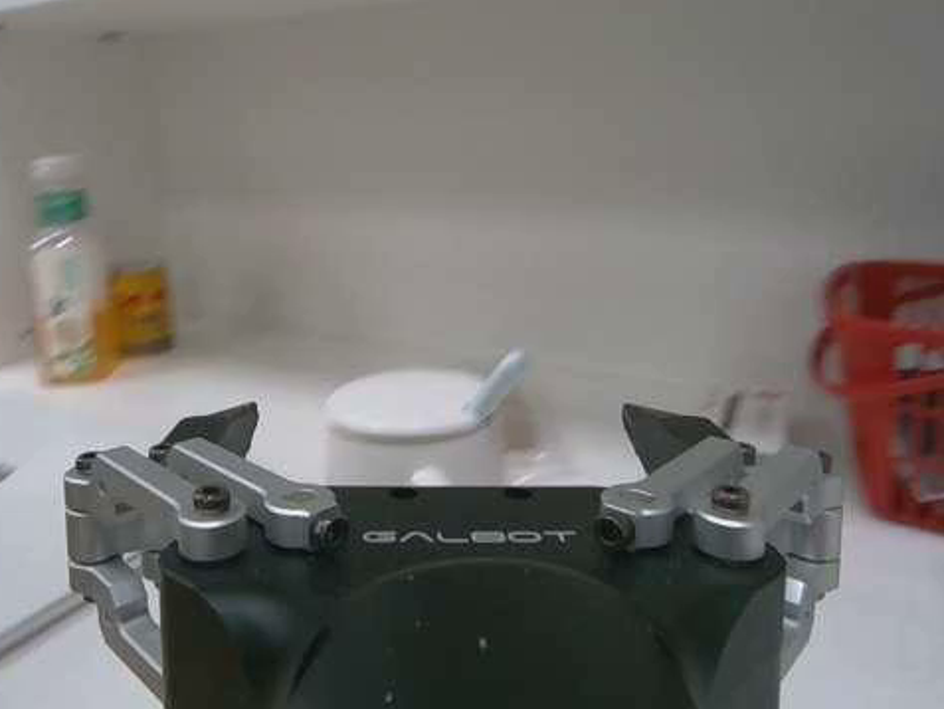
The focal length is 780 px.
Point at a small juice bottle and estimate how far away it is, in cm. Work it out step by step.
Pixel: (78, 345)
Edge pixels: (57, 157), (79, 380)
Apparent size = sqrt((79 - 57)^2 + (380 - 157)^2) = 224 px
Actual size ≈ 19.9 cm
Depth = focal length * actual size / apparent size = 780 * 19.9 / 224 = 69.3 cm
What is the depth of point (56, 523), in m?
0.433
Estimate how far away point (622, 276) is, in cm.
64.1
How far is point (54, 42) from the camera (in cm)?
77.7
